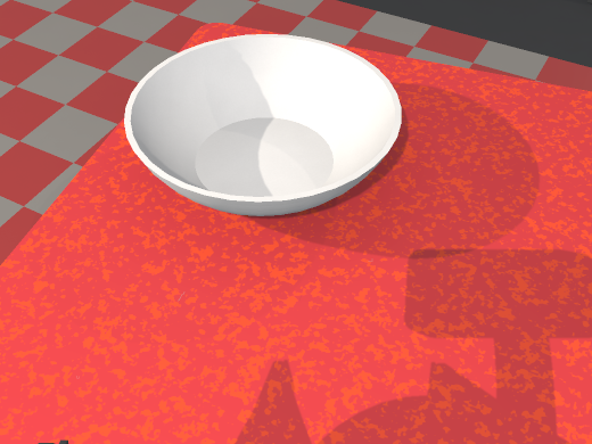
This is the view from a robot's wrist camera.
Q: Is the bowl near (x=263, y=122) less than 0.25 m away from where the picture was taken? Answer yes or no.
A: no
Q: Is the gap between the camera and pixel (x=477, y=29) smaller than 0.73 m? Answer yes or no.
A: no
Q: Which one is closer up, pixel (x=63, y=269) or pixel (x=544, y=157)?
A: pixel (x=63, y=269)
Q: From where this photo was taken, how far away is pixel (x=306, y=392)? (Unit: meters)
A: 0.294
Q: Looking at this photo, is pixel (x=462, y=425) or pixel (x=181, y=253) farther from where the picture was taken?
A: pixel (x=181, y=253)
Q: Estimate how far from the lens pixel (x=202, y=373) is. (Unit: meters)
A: 0.300
